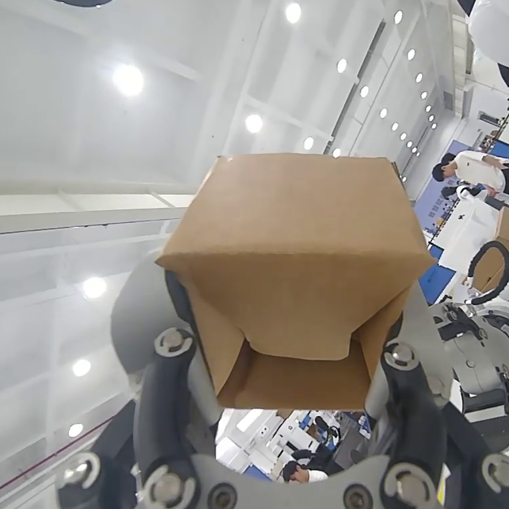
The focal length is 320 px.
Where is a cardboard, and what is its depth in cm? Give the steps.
Location: (296, 257)
Endpoints: (181, 281), (416, 281)
Span in the image = 416 - 181 = 235 px
Real span ≈ 7.3 cm
Distance = focal length · real span / span in the image = 320 · 7.3 / 235 = 9.9 cm
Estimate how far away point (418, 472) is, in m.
0.063
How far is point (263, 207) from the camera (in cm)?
10.4
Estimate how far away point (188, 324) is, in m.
0.090
